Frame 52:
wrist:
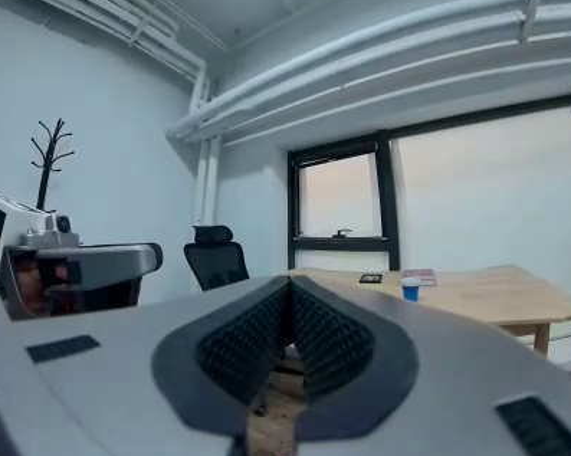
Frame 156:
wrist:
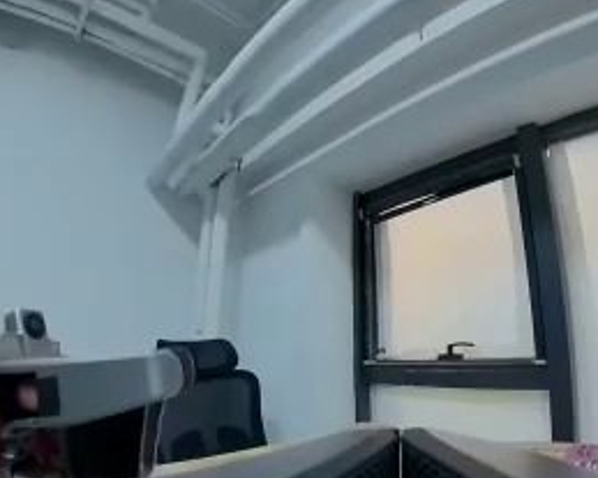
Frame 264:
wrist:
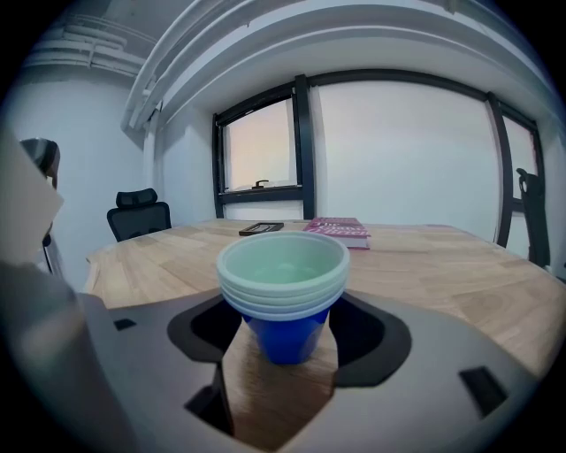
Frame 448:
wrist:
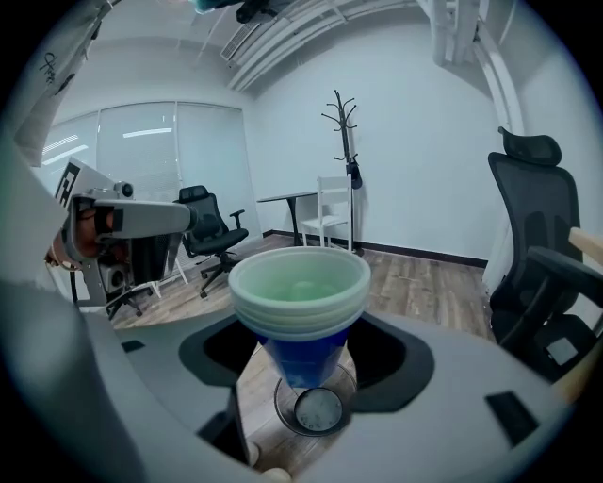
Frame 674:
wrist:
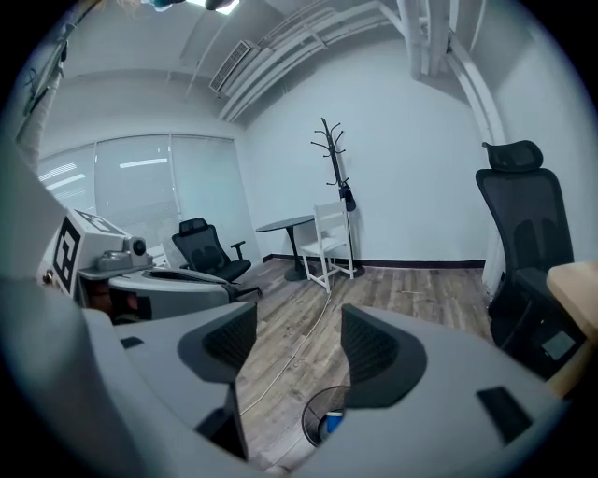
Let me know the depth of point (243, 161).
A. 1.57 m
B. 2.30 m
B.

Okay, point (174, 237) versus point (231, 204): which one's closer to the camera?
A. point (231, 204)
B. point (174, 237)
B.

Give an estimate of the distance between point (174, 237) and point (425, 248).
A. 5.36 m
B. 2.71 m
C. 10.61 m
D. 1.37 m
B.

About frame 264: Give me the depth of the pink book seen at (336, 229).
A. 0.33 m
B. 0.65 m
A.

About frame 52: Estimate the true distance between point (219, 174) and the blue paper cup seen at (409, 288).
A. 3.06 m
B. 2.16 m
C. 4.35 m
B.

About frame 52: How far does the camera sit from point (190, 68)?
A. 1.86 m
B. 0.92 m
A.

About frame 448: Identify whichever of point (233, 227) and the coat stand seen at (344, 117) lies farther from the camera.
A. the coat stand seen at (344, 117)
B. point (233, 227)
B.

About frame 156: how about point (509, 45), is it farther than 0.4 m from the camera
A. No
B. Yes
B.

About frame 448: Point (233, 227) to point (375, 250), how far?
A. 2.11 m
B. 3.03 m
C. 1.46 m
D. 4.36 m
A.

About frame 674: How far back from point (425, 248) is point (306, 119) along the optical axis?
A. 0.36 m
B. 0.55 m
A.

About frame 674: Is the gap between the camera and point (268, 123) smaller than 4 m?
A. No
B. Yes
B.

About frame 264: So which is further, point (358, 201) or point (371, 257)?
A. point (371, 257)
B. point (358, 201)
B.

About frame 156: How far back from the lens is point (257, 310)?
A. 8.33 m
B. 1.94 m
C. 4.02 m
B.

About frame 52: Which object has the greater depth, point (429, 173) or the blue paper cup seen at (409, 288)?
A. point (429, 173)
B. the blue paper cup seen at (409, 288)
A.

